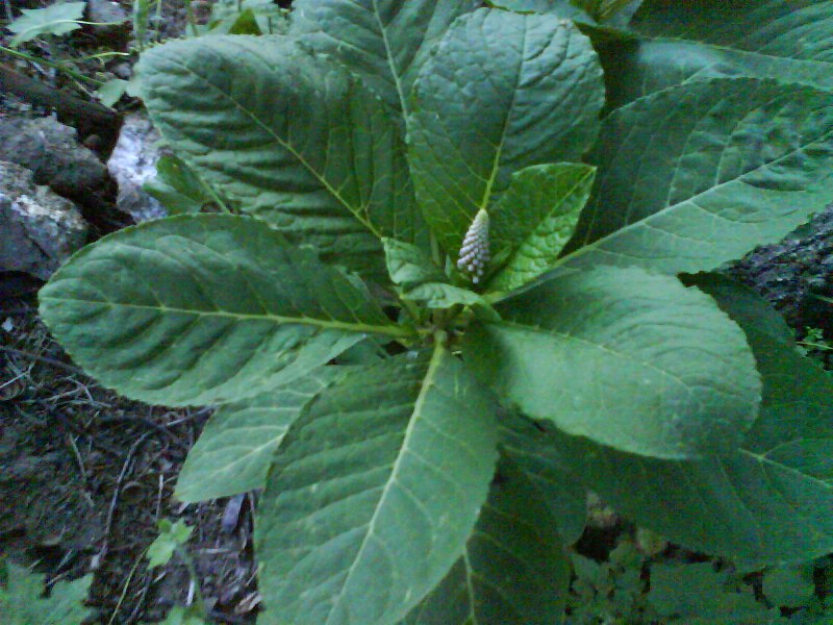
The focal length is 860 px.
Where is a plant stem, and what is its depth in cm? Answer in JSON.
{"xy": [193, 578], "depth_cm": 63.4}
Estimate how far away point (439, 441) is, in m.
0.40
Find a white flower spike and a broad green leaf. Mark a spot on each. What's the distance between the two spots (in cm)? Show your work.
White flower spike: at (475, 247), depth ≈ 44.4 cm
Broad green leaf: at (205, 308), depth ≈ 41.6 cm
Gap across the image ≈ 13.6 cm
Depth gap = 44.4 - 41.6 = 2.8 cm
Distance = √(gap across the image² + depth gap²) = √(13.6² + 2.8²) = 13.9 cm
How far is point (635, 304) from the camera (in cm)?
40.4
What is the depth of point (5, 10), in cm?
79.7
